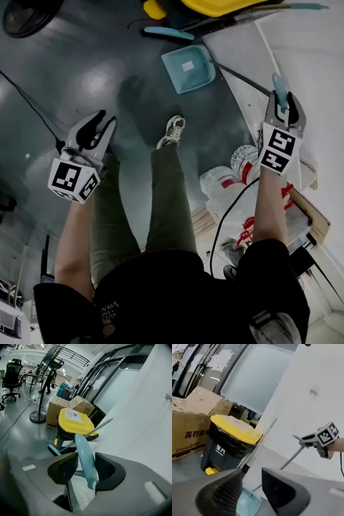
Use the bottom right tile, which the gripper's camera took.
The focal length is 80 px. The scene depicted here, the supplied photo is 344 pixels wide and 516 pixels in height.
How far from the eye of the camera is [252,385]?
1.17 metres

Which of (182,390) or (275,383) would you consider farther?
(182,390)

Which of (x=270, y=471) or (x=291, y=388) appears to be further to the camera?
(x=291, y=388)

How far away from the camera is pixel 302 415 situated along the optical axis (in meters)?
0.76

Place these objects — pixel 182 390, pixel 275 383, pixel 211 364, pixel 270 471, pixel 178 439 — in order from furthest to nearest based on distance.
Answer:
pixel 182 390
pixel 211 364
pixel 275 383
pixel 178 439
pixel 270 471

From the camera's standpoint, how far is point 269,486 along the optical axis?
93 millimetres

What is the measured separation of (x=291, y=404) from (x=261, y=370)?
0.83 meters

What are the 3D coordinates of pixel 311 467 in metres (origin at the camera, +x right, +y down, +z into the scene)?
(0.609, 0.411, 0.777)

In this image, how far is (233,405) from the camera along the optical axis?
1.48 m

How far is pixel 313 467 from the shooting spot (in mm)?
773

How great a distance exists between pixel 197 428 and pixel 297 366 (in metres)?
1.24

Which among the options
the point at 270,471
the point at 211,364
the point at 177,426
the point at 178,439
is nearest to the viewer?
the point at 270,471

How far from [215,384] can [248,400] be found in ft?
2.43

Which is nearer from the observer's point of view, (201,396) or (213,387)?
(201,396)

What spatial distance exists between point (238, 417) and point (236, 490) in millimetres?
1476

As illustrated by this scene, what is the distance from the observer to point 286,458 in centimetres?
60.4

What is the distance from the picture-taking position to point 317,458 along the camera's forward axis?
0.76m

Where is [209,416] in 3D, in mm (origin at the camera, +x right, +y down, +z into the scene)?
(-481, -136, 712)

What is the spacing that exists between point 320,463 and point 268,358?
5.544ft

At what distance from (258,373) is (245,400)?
497mm

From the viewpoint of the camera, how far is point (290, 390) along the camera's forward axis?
76.2 cm

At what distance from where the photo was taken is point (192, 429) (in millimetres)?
569

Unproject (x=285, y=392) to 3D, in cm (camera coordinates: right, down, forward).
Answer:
(28.6, -37.8, 76.6)
